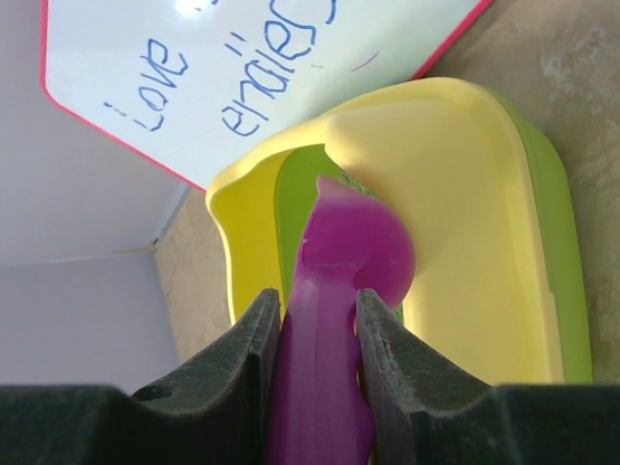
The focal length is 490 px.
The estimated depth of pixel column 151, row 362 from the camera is 108 centimetres.
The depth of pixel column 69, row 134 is 68 centimetres.
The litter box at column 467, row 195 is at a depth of 24 centimetres.
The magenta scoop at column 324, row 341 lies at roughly 12 centimetres from the camera.
